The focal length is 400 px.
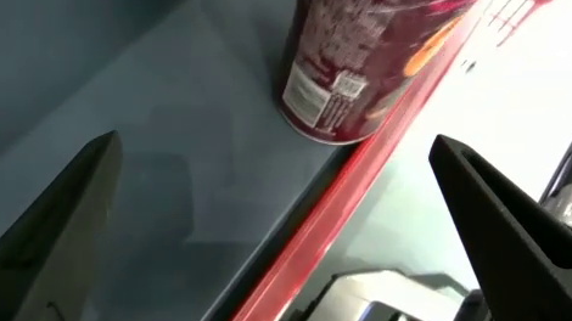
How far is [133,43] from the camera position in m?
0.240

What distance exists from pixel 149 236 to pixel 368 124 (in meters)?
0.127

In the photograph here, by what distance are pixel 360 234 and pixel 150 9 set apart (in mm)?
982

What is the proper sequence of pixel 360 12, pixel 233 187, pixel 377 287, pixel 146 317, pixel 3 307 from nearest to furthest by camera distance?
1. pixel 3 307
2. pixel 360 12
3. pixel 146 317
4. pixel 233 187
5. pixel 377 287

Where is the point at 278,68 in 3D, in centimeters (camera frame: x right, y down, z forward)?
(-0.5, -5.6, 24.5)

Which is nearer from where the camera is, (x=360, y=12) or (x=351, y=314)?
(x=360, y=12)

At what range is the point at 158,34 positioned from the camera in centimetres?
24.4

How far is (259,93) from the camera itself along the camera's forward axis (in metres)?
0.236

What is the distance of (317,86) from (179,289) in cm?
11.7

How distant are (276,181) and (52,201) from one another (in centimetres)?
13.5

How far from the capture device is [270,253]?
202mm

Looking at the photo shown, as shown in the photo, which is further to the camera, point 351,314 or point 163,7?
point 351,314

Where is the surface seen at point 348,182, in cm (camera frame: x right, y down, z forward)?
(3.5, 1.3, 22.9)

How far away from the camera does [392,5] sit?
5.55 inches

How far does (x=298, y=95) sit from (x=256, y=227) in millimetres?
71

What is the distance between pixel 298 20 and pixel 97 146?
0.110 metres

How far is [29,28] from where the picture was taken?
0.235m

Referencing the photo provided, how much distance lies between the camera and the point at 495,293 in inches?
3.93

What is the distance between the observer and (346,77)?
178 mm

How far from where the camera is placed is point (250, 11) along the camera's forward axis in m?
0.260

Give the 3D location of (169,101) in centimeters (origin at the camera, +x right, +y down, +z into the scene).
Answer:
(-6.7, -3.4, 22.6)

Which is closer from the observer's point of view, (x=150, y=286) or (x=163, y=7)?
(x=150, y=286)

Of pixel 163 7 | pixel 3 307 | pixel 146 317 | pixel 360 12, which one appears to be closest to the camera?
pixel 3 307
